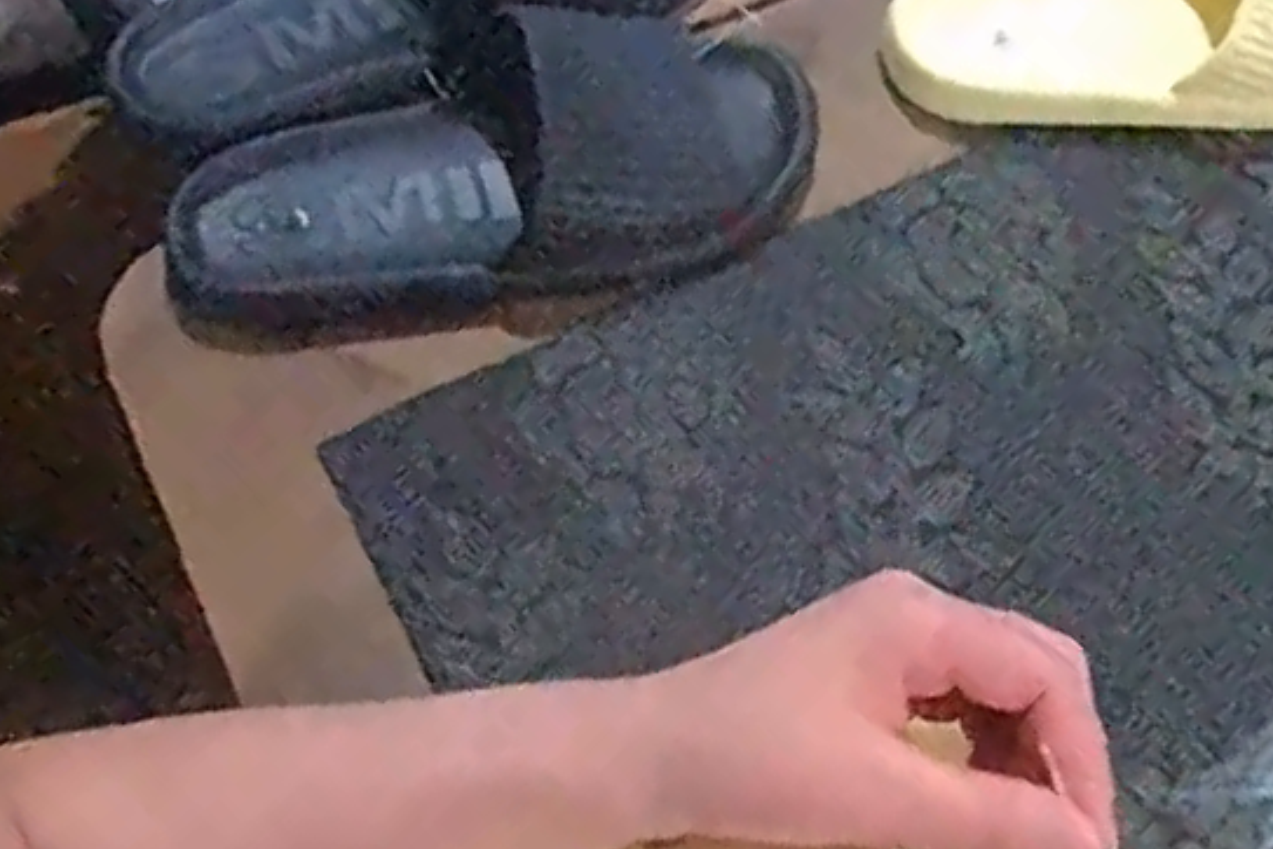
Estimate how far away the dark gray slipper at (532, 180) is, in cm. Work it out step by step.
Edges: (172, 304), (806, 80)
Physical span across the line of sight: about 28.5 cm
Apparent span = sqrt((806 - 172)^2 + (304 - 80)^2) = 672 px
Focal length: about 1390 px
Distance = focal length * physical span / apparent span = 1390 * 28.5 / 672 = 59.0 cm
